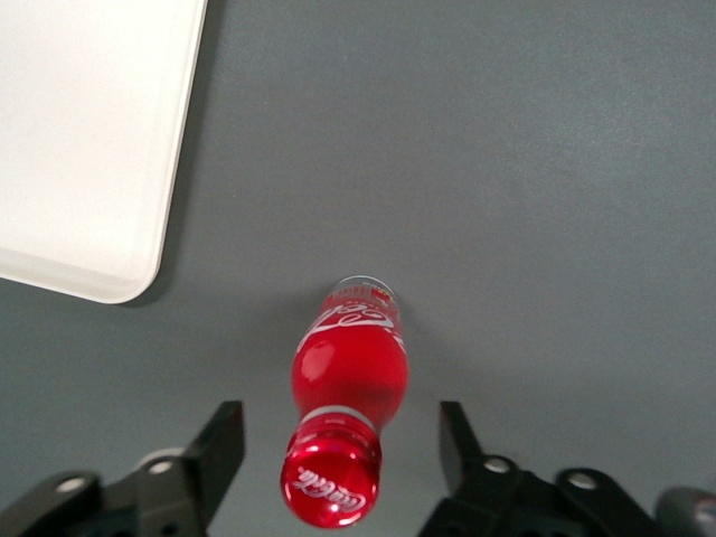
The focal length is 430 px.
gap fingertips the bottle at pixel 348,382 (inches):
0.6
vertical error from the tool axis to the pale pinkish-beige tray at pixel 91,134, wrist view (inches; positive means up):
4.9
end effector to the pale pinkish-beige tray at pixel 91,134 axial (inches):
5.6
